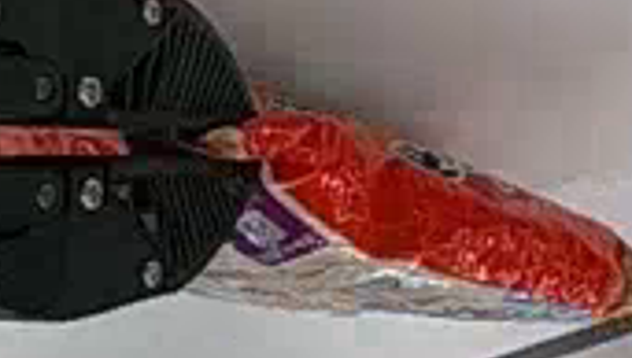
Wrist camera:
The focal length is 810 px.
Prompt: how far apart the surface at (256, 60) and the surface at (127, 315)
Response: My estimate is 20.3 cm.

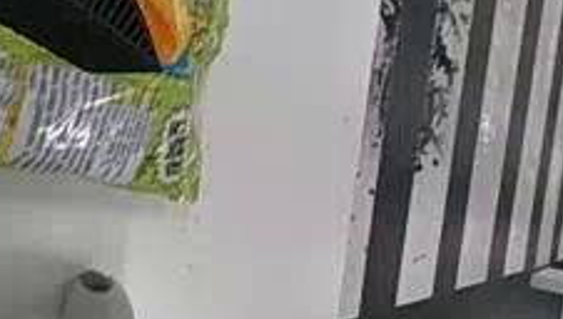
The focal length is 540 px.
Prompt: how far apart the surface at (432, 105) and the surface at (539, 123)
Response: My estimate is 196.3 cm.

